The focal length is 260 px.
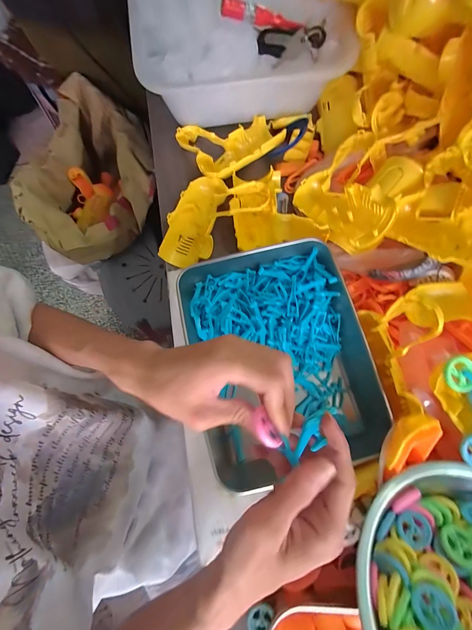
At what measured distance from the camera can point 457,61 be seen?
0.937 feet

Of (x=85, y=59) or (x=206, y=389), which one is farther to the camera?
(x=85, y=59)

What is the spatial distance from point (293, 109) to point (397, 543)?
0.553m

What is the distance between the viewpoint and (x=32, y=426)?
0.250 meters

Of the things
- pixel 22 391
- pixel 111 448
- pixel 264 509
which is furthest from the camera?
pixel 111 448

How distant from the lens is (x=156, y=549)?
35.6cm

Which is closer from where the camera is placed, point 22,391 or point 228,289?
point 22,391

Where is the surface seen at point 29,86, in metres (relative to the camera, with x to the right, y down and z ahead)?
(-0.573, -0.635, 0.735)

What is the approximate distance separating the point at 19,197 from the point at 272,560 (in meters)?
0.825

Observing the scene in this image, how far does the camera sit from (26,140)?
114.4 cm

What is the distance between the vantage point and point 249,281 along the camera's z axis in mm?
353

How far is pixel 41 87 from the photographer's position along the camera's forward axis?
0.714m

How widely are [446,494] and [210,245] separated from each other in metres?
0.371

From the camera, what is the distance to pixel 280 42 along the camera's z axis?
1.113 ft

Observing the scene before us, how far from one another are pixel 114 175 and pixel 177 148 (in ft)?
1.454

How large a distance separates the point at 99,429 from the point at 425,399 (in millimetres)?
355

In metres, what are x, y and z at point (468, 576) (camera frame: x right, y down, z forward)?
(0.206, 0.231, 0.234)

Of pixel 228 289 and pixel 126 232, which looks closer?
pixel 228 289

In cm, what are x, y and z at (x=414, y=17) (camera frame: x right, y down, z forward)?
(19.0, -31.8, 28.3)

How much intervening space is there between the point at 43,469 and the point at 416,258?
1.500 ft

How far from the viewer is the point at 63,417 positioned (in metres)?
0.264

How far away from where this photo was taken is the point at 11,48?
0.693 metres

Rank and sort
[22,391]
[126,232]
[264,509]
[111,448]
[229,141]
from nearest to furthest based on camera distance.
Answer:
[264,509]
[22,391]
[111,448]
[229,141]
[126,232]
